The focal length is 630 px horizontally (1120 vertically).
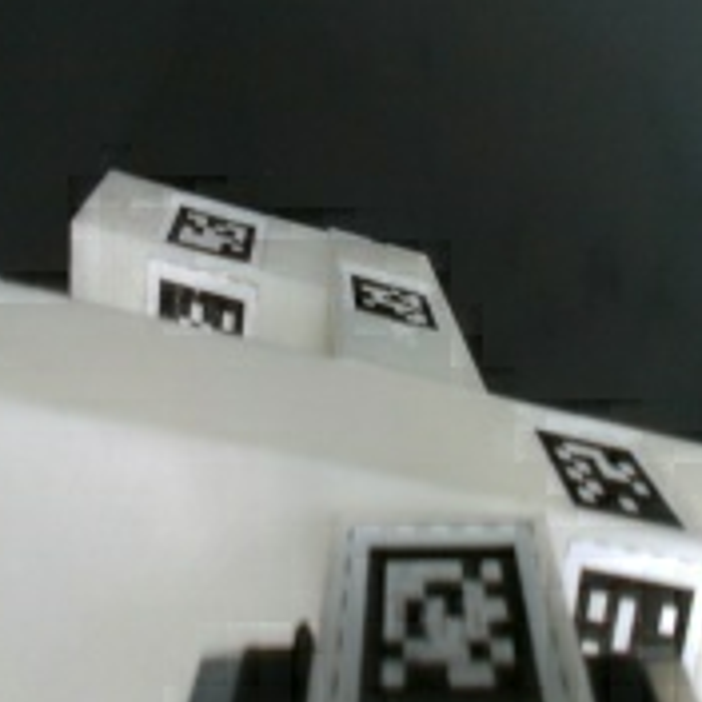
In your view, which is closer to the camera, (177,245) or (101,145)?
(177,245)

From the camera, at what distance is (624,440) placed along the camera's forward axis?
0.387 feet

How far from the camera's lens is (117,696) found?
0.100 meters

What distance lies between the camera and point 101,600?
9.8 cm

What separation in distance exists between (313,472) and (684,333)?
0.153m

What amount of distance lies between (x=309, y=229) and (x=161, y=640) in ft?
0.300

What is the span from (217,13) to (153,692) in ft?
0.362

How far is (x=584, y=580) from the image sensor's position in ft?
0.325

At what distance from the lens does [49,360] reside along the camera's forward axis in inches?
4.02

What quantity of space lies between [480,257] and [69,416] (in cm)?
12.7

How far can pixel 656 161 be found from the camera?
7.43 inches

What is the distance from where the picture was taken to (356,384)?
11.4 centimetres

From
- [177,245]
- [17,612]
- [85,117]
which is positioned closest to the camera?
[17,612]

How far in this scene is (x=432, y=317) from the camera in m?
0.138

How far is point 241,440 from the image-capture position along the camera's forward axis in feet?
0.318

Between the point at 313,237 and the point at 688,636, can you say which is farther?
the point at 313,237

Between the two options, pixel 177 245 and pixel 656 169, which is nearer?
pixel 177 245

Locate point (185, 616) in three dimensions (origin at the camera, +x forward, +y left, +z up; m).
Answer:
(0.099, 0.025, -0.023)

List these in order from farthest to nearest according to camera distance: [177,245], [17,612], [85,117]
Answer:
[85,117] → [177,245] → [17,612]

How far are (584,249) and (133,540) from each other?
0.146 m

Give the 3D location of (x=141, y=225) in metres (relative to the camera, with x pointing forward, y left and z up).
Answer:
(0.154, 0.050, 0.017)

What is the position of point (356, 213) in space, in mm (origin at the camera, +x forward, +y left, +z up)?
(186, -2, 23)

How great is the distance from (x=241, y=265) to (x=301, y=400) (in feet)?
0.169
